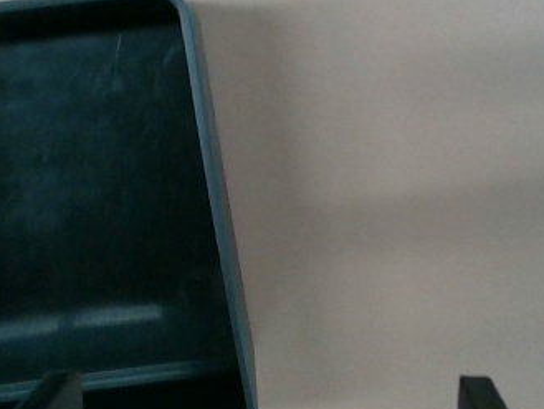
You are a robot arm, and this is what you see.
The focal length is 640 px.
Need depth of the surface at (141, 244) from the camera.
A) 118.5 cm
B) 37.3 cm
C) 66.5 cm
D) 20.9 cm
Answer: B)
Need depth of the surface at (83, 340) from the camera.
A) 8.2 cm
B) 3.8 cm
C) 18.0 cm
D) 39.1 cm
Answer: D)
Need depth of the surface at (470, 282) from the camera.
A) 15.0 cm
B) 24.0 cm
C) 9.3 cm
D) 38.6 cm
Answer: D)
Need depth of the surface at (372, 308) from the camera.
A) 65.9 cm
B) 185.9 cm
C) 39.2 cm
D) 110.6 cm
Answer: C)
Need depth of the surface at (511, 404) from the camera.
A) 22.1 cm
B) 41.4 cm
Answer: B)
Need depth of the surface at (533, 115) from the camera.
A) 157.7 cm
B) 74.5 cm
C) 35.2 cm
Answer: C)
